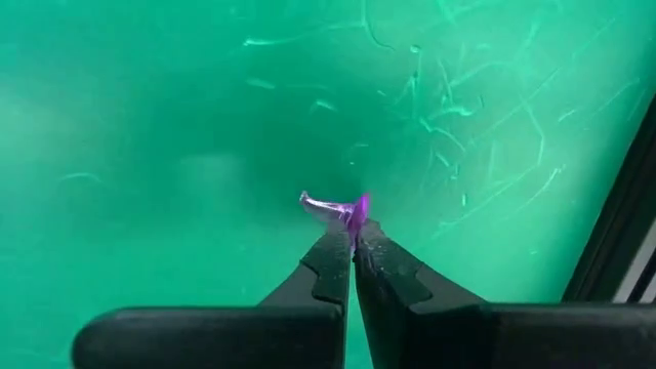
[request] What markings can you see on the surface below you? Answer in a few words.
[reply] Pale scratches and scuffs
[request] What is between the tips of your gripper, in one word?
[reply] Trinket
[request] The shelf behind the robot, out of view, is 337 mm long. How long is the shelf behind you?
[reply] 337 mm long
[request] Can you tell me which is farther away, the purple trinket at (333, 209) or pixel (352, 325)?
[reply] pixel (352, 325)
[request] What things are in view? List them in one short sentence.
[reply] I can see my black gripper fingers, a small shiny purple object, a green surface and a dark edge at the right.
